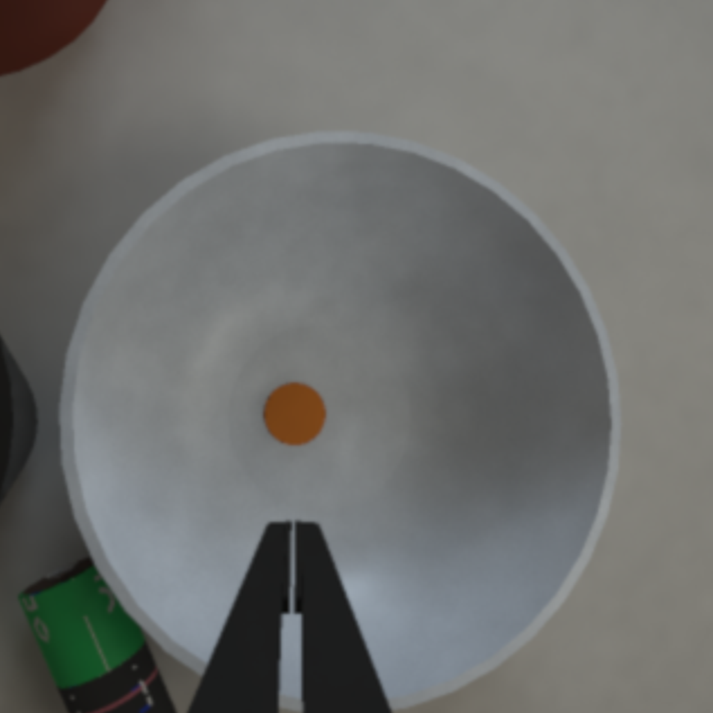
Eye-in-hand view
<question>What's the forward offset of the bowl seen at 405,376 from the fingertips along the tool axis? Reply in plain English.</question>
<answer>Counting only the direction the gripper points, the bowl seen at 405,376 is ahead of the jaw tips by 0.072 metres.</answer>
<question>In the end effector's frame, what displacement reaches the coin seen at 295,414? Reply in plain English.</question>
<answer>Seen from the gripper's frame, the fingertips reach the coin seen at 295,414 by moving 0.000 metres to the right, 0.006 metres up and 0.059 metres forward.</answer>
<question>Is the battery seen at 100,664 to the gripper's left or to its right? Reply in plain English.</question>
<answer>In the photo, the battery seen at 100,664 is found to the left of the gripper.</answer>
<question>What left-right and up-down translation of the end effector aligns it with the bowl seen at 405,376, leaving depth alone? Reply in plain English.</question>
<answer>The planar move that aligns the end effector with the bowl seen at 405,376 is 0.036 metres to the right and 0.014 metres up.</answer>
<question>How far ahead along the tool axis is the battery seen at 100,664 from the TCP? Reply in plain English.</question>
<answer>The remaining forward travel before the fingers are even with the battery seen at 100,664 is 0.006 metres.</answer>
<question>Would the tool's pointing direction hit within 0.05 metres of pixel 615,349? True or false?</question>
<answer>False</answer>
